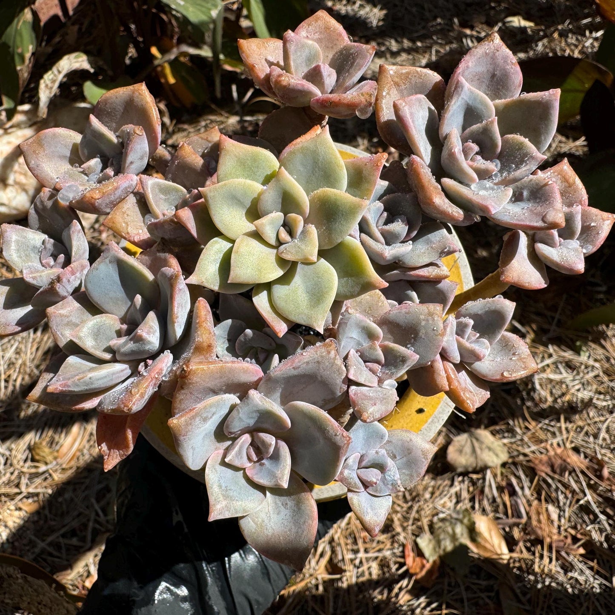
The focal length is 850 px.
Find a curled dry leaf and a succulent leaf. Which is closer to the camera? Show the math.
Curled dry leaf: at (476, 451), depth ≈ 49.9 cm
Succulent leaf: at (307, 377), depth ≈ 29.5 cm
Compare the depths: 29.5 < 49.9
Answer: succulent leaf
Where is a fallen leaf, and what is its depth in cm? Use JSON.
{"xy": [58, 77], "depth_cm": 52.4}
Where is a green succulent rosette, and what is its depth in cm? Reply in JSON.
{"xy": [286, 229], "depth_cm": 30.8}
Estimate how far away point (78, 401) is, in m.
0.306
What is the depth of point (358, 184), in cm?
30.7
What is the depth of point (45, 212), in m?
0.327
